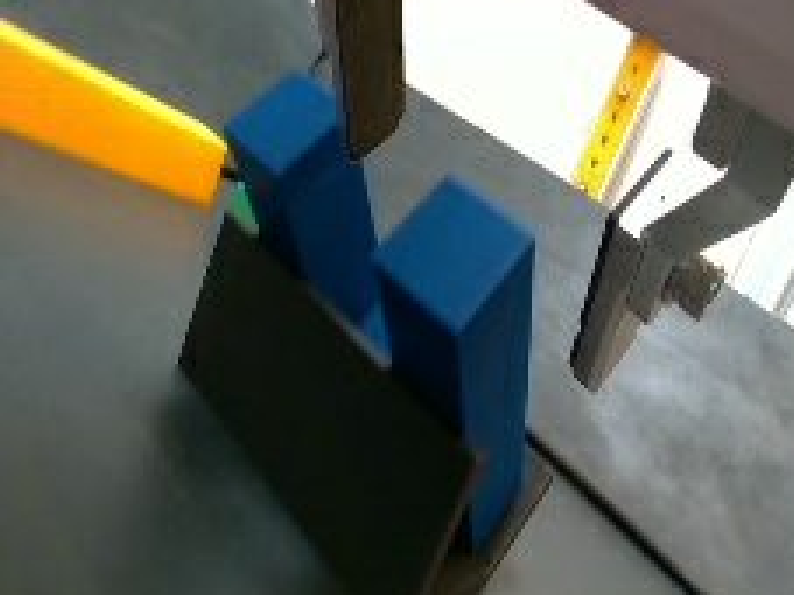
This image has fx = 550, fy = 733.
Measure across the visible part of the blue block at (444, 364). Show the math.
Real size ≈ 3.8 cm
Edge pixels: (397, 364), (526, 364)
Apparent size = 526 - 397 = 129 px
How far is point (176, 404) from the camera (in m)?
0.187
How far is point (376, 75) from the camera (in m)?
0.150
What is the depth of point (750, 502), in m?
0.346
